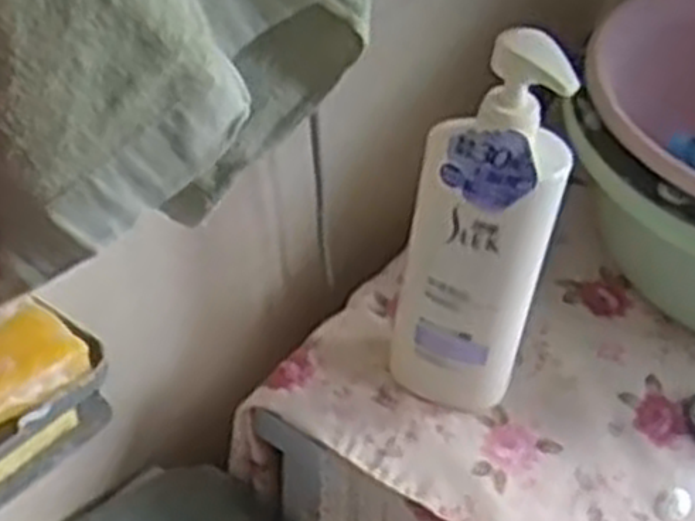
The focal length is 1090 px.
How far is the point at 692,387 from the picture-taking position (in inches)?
31.60

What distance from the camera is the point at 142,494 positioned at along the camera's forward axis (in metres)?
0.79

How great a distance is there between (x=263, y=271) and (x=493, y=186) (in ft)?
0.87

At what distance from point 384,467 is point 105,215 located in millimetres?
311

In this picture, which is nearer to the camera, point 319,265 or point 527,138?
point 527,138

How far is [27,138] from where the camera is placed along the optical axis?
1.520 ft

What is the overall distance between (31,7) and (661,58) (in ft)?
2.37

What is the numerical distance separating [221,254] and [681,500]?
364 millimetres

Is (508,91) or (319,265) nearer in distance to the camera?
(508,91)

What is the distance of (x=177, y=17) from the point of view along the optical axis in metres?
0.46

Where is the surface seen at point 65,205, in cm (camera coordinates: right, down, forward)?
(-12.0, -2.2, 47.8)

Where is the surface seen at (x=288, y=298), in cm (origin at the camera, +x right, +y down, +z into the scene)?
(-4.7, 3.3, 89.1)

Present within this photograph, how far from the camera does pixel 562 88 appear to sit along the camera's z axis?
600 mm

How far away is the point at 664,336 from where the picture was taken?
837 millimetres

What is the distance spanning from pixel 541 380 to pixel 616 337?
0.271 ft

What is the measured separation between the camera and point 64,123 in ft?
1.52

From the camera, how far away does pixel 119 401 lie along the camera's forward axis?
2.552 ft

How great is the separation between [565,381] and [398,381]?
125mm

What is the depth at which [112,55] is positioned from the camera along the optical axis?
457 mm

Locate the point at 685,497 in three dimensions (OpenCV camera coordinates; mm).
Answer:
(230, 161, 719)
